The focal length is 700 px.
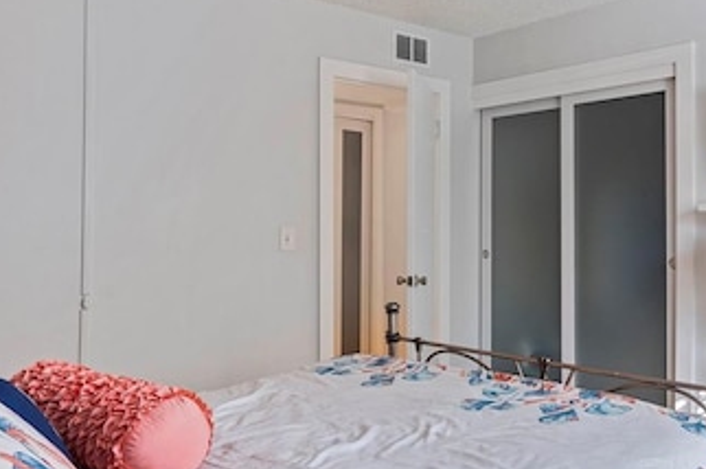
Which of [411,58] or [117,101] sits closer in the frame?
[117,101]

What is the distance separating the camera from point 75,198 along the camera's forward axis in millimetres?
3198

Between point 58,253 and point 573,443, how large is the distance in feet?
7.81

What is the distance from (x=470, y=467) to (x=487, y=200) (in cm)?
322

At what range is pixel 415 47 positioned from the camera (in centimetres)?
424

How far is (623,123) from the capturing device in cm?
367

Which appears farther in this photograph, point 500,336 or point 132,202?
point 500,336

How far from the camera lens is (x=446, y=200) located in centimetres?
430

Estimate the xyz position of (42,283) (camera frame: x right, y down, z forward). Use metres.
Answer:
(-1.23, 0.20, 3.12)

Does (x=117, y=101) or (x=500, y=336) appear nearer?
(x=117, y=101)

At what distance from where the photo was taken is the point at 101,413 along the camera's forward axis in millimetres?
1486

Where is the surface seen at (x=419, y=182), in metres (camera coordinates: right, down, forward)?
(0.40, -0.30, 4.04)

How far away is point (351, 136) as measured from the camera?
16.5 ft

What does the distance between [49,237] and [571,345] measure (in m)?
2.69

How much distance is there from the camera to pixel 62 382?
66.4 inches

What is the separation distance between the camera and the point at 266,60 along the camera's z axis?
3704mm

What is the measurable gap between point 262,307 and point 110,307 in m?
0.71

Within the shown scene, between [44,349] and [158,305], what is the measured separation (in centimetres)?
48

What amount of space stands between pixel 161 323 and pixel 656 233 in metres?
2.50

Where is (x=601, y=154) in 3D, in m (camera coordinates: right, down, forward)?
(1.42, -0.46, 3.79)

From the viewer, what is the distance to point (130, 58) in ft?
10.9
